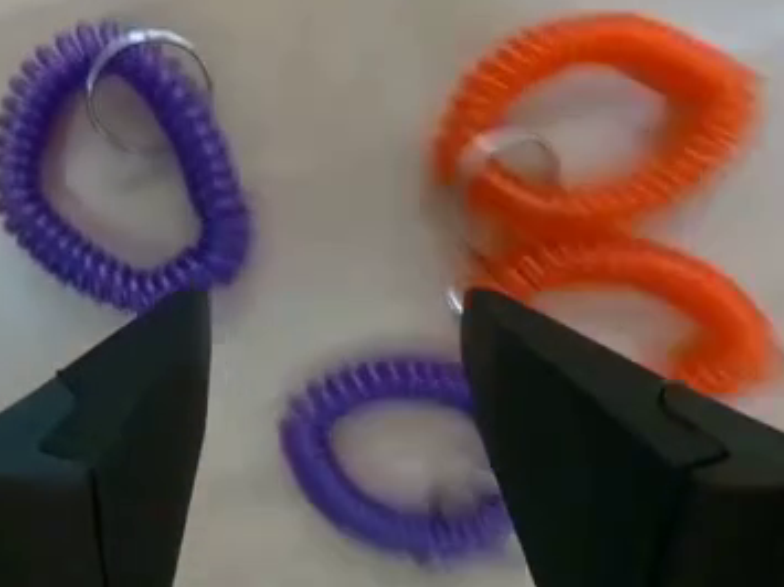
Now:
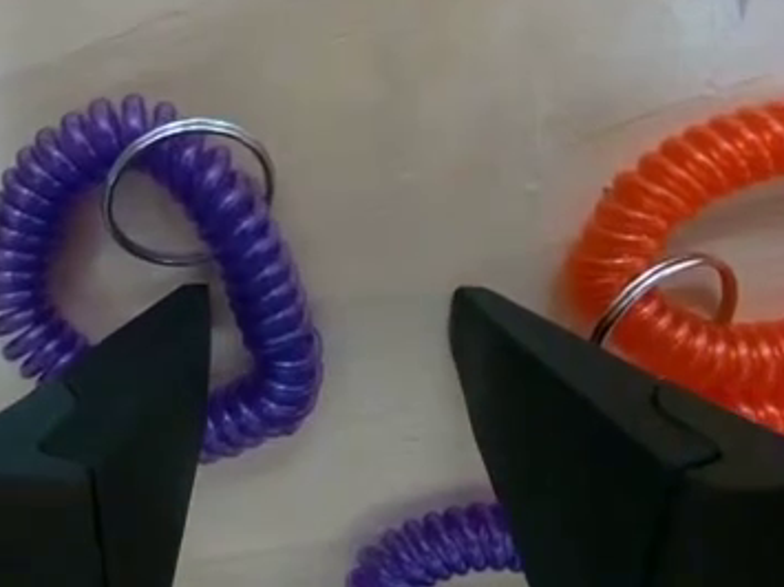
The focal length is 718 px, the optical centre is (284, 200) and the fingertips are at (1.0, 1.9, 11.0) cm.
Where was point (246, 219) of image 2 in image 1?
[192, 110]
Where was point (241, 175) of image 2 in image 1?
[188, 76]
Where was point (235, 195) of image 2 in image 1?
[183, 91]
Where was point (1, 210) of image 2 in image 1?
[6, 112]
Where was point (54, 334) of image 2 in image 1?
[43, 211]
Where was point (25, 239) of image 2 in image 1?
[24, 134]
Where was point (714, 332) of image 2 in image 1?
[543, 192]
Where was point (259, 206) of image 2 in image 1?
[202, 99]
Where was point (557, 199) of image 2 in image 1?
[422, 92]
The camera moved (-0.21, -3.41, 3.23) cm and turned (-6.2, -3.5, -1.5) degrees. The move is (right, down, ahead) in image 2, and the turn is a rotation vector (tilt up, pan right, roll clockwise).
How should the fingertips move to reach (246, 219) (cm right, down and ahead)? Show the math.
Match in image 1: (192, 110)
Lens distortion: small
Corrected for the turn = (192, 110) rotated by (6.2, 3.5, 1.5) degrees = (238, 29)
Shift in y = 29 − 219 = -190 px
Pixels from centre = 29 − 200 = -171 px
Depth = (focal length × move down − pixels from centre × move ahead) / shift = (718 × (-3.41) − (-171) × 3.23) / (-190) = (-2448.38 − (-552.33)) / (-190) = -1896.05 / (-190) = 10.0 cm
Right of the camera = (x − centre x) × depth / focal length = (246 − 284) × 10.0 / 718 = -0.5 cm
Down from the camera = (y − centre y) × depth / focal length = (219 − 200) × 10.0 / 718 = 0.3 cm
From the fingertips = (right, down, depth) − fingertips = (-0.5, 0.3, 10.0) − (1.0, 1.9, 11.0) = (-1.5, -1.6, -1.0) cm
Between the fingers? no
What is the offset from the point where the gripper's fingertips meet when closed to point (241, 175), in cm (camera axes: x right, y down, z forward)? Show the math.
Match in image 1: (188, 76)
Lens distortion: small
Corrected for the turn = (188, 76) rotated by (6.2, 3.5, 1.5) degrees = (235, -7)
Shift in y = -7 − 175 = -182 px
Pixels from centre = -7 − 200 = -207 px
Depth = (focal length × move down − pixels from centre × move ahead) / shift = (718 × (-3.41) − (-207) × 3.23) / (-182) = (-2448.38 − (-668.61)) / (-182) = -1779.77 / (-182) = 9.8 cm
Right of the camera = (x − centre x) × depth / focal length = (241 − 284) × 9.8 / 718 = -0.6 cm
Down from the camera = (y − centre y) × depth / focal length = (175 − 200) × 9.8 / 718 = -0.3 cm
From the fingertips = (right, down, depth) − fingertips = (-0.6, -0.3, 9.8) − (1.0, 1.9, 11.0) = (-1.6, -2.2, -1.2) cm
Between the fingers? no
